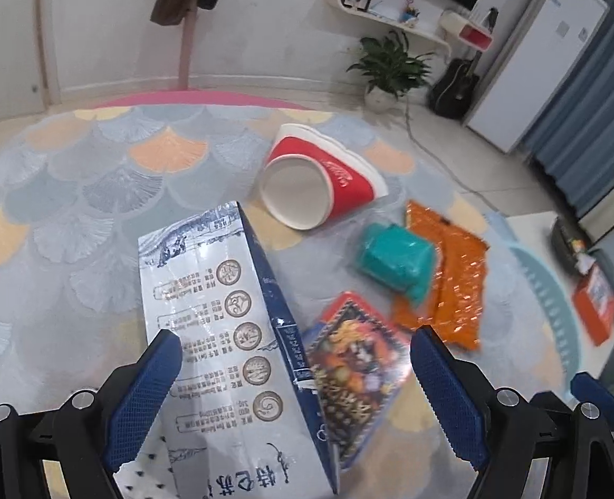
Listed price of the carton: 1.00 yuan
Query: depth from camera for the spot at pixel (x=63, y=344)
Tell me briefly.
Result: About 0.13 m.
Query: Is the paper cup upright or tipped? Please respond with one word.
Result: Tipped
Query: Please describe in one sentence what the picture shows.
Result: A gripper's two blue-padded fingers are positioned over a table with a scale-patterned cover, on which lie a white and blue carton, a paper cup and several colourful packets, with a potted plant and a guitar in the background.
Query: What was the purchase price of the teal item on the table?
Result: The photo cannot show that.
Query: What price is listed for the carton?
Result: 1.00 yuan
